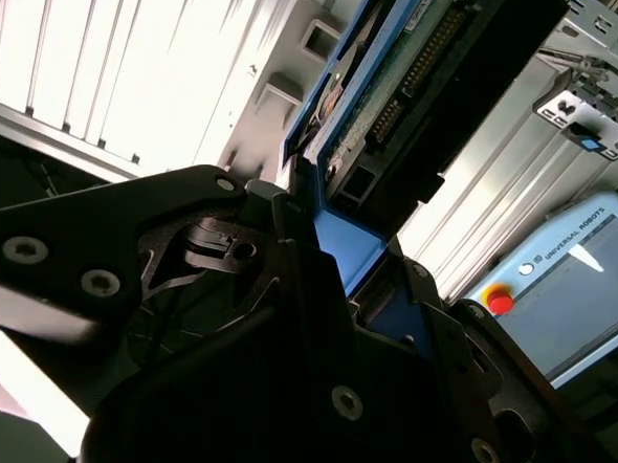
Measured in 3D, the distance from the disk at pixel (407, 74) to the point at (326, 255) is 2.3 in.
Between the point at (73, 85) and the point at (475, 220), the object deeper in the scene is the point at (475, 220).
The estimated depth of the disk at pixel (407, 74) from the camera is 4.6 in.
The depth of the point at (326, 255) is 3.9 in.
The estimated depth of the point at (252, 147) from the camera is 17.8 in.
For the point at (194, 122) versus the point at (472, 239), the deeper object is the point at (472, 239).
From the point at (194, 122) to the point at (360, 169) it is 14.4 in.
